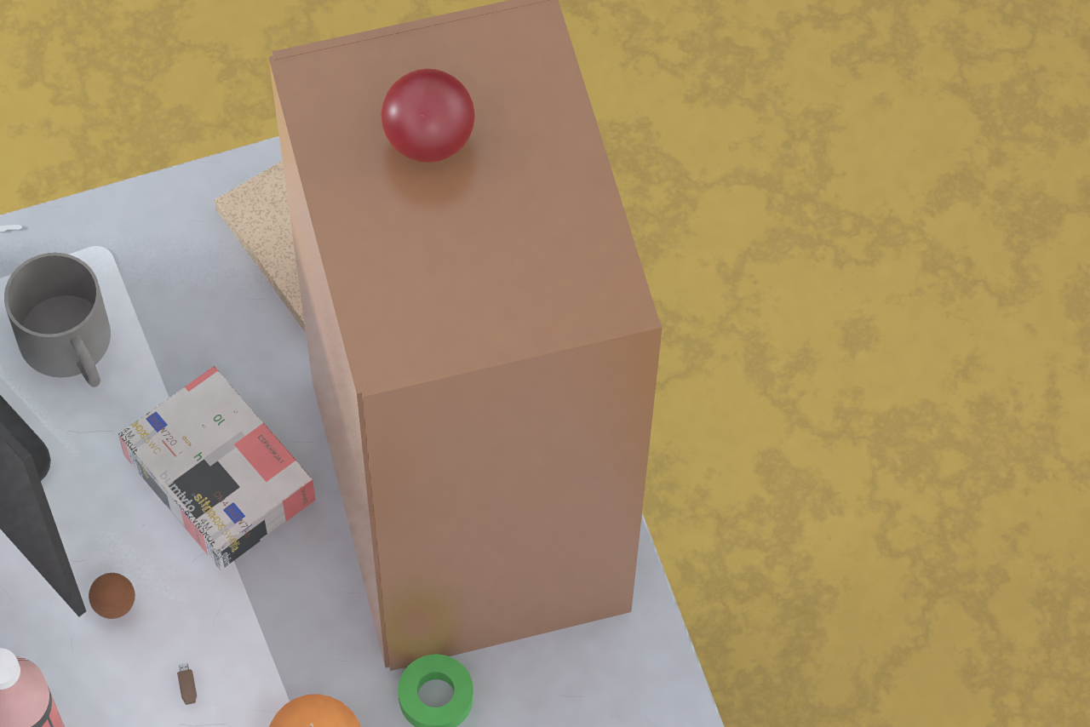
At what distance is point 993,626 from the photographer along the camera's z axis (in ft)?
10.609

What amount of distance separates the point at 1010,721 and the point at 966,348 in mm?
450

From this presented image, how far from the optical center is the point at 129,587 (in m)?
2.530

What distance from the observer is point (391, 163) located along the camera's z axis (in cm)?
212.0

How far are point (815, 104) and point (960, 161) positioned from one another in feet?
0.612

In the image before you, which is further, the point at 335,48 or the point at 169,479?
the point at 169,479

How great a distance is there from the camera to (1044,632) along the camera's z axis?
3.232 m

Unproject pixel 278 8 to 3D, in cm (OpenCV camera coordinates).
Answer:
(-32.3, -43.1, 357.2)

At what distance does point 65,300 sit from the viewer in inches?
105.55

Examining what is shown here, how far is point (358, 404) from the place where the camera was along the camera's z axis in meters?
2.056

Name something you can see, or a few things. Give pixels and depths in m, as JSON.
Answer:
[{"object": "ball", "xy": [427, 115], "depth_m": 2.066}, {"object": "box", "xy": [217, 467], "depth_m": 2.563}]

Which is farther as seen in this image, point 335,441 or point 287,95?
point 335,441

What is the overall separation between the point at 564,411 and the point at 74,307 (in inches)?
27.36

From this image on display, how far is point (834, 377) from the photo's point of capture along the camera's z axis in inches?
132.44

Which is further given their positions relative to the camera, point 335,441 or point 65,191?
point 65,191

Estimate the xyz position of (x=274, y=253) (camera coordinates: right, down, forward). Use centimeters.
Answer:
(-24.7, -10.1, 268.9)

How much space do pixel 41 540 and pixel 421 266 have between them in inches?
18.66

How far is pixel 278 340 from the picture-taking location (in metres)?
2.672
